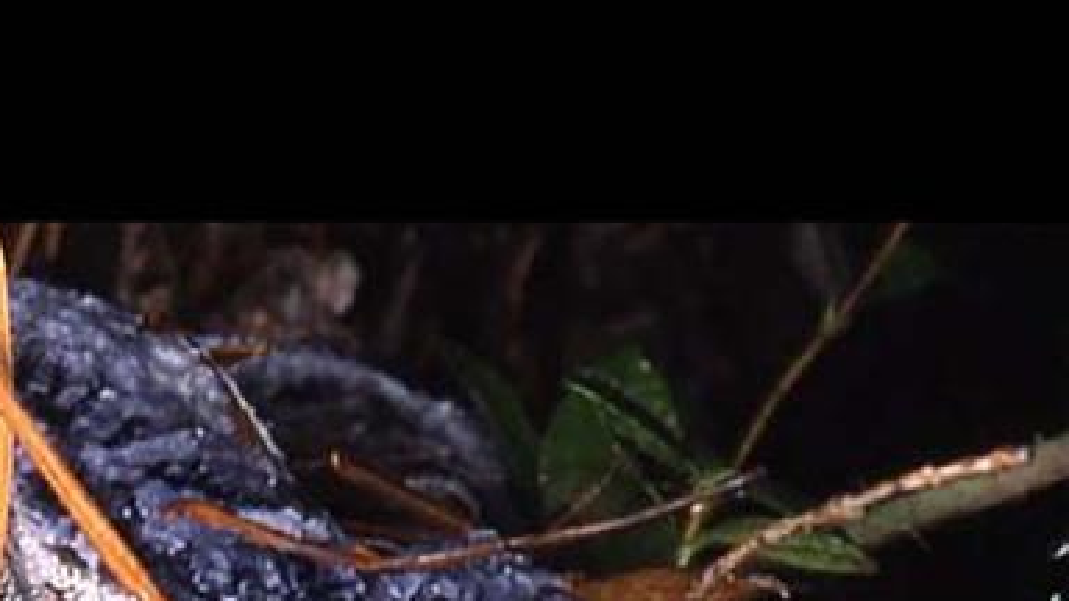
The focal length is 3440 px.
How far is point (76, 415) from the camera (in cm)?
22.5
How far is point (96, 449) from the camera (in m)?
0.223
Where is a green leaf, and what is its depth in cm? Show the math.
Location: (619, 454)
Edges: (611, 357), (627, 563)
Apparent size = √((627 - 611)² + (563 - 357)²) = 207 px
Real size ≈ 1.7 cm
Depth = focal length · real size / apparent size = 3440 · 1.7 / 207 = 28.3 cm
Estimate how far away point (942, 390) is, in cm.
29.8
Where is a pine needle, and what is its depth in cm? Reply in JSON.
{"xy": [70, 491], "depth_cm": 21.9}
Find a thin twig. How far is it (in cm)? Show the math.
Location: (432, 557)
Edges: (165, 513), (750, 479)
Apparent size = √((750 - 165)² + (513 - 479)²) = 586 px
Real size ≈ 3.8 cm
Depth = focal length · real size / apparent size = 3440 · 3.8 / 586 = 22.3 cm
